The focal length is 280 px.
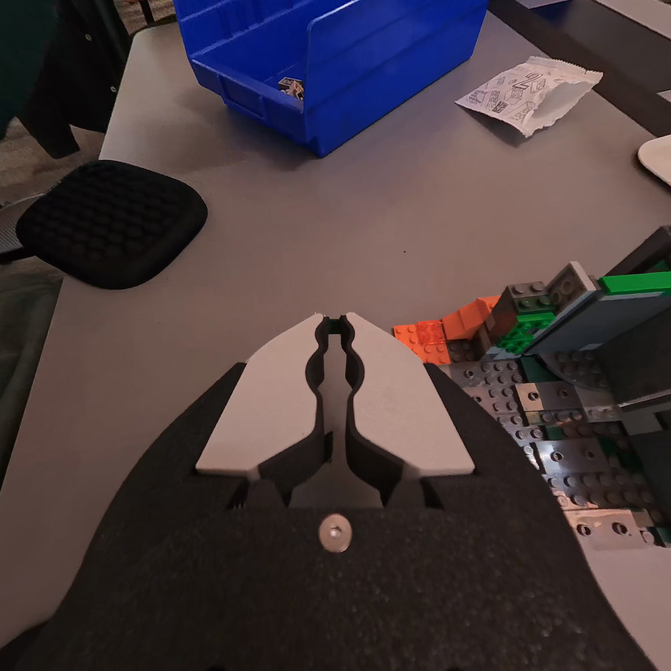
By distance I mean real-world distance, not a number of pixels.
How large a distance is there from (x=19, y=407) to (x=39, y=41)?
0.924 ft

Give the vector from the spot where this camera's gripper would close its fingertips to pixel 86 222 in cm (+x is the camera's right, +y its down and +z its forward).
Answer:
(-22.5, -9.3, 10.9)

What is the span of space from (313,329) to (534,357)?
0.145 m

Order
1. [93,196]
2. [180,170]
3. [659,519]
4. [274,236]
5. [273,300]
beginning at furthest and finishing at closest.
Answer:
[180,170], [93,196], [274,236], [273,300], [659,519]

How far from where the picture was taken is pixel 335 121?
277 mm

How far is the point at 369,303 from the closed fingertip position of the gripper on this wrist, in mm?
73

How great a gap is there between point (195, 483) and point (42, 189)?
2.288 m

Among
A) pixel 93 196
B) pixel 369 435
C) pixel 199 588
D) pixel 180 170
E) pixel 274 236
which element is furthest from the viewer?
pixel 180 170

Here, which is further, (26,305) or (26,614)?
(26,305)

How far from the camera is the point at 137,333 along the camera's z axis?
0.712ft

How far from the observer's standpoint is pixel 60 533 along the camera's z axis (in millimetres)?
160

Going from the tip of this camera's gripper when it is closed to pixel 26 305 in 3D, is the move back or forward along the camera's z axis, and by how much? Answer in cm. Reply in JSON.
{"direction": "forward", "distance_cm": 8.8}

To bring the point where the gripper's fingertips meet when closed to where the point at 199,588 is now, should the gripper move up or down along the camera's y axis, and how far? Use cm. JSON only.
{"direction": "down", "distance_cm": 4.7}

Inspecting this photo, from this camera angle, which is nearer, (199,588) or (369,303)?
(199,588)

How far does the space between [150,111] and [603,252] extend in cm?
53.3

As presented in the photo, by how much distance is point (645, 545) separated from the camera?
130 mm

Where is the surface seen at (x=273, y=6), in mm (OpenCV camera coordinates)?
(-75, -399, 341)

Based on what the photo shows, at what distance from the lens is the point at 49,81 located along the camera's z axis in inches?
33.02

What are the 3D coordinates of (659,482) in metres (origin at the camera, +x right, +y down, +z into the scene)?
(0.156, 0.071, 0.135)

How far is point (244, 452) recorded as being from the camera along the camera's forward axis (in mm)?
67

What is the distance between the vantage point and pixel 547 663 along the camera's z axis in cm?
3.7

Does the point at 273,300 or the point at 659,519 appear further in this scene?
the point at 273,300

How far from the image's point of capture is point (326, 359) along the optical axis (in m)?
0.193

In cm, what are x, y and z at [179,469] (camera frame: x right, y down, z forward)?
(-3.5, 3.0, 6.4)

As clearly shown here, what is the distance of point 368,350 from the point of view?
101 millimetres

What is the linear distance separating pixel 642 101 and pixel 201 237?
460 mm

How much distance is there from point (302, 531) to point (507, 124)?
395mm
